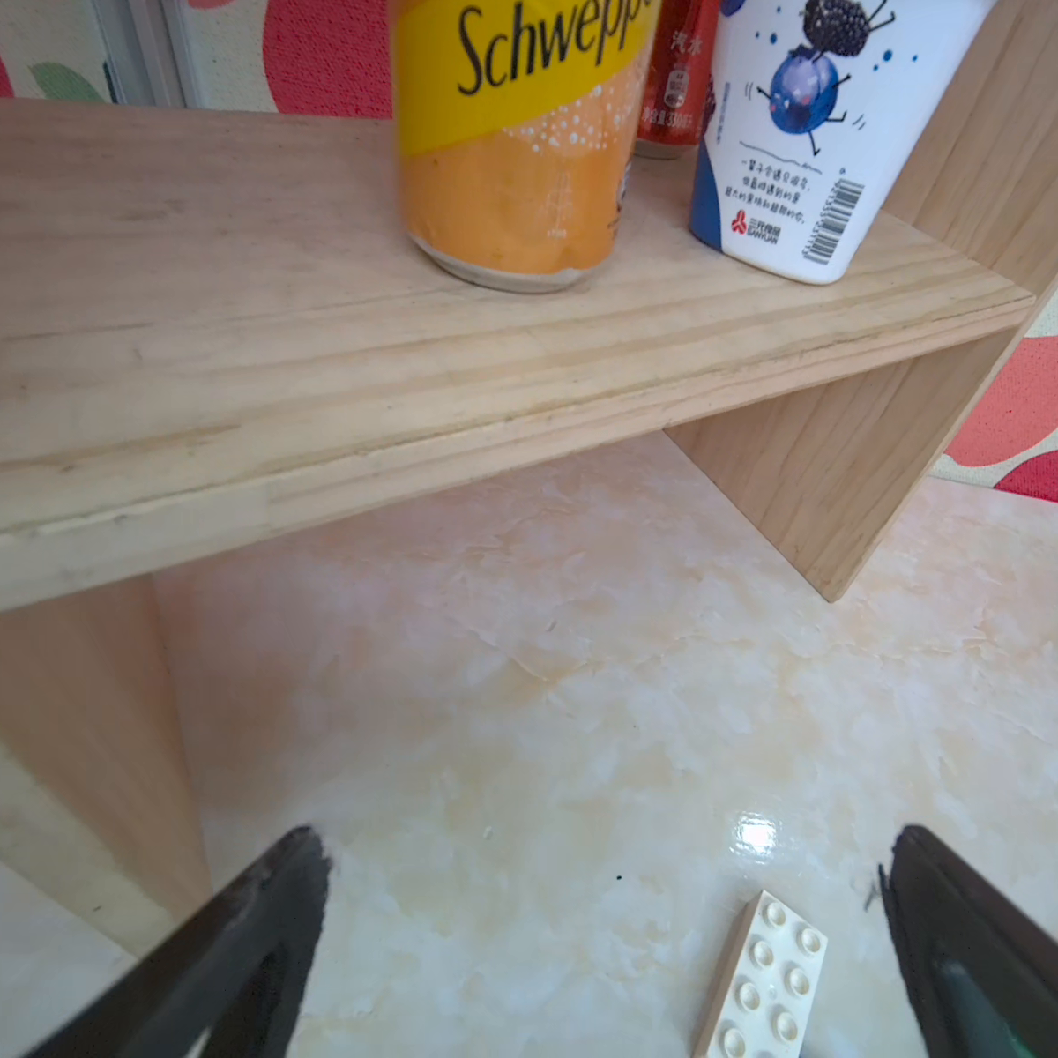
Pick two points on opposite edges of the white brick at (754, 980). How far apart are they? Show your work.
Physical span ≈ 3.7 cm
Endpoints: (722, 971), (815, 999)
Span in the image = √((815 − 722)² + (999 − 971)²) = 97 px
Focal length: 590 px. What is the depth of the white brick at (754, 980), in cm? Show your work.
Depth = focal length × physical span / span in the image = 590 × 3.7 / 97 = 22.5 cm
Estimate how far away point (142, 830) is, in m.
0.177
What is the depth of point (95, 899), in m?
0.155
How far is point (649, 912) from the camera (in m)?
0.265
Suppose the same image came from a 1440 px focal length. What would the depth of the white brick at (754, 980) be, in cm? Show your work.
Depth = focal length × physical span / span in the image = 1440 × 3.7 / 97 = 54.9 cm
